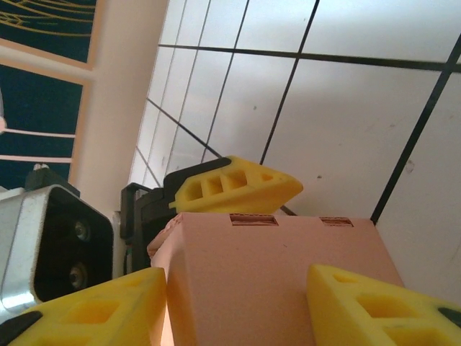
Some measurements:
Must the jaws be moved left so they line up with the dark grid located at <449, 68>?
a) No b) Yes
a
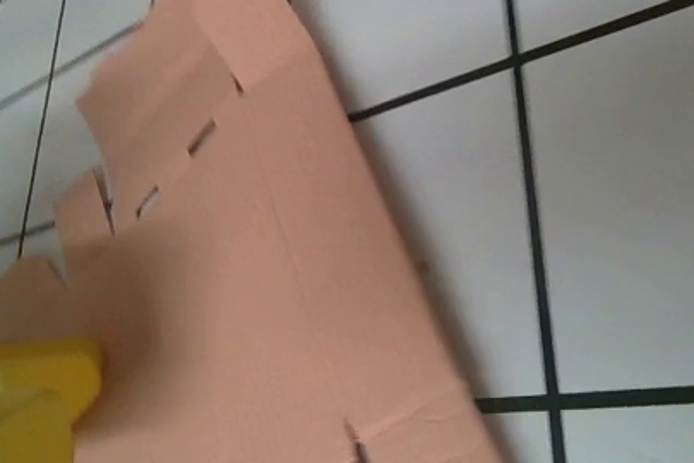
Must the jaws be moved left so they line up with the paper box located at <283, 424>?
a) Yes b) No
a
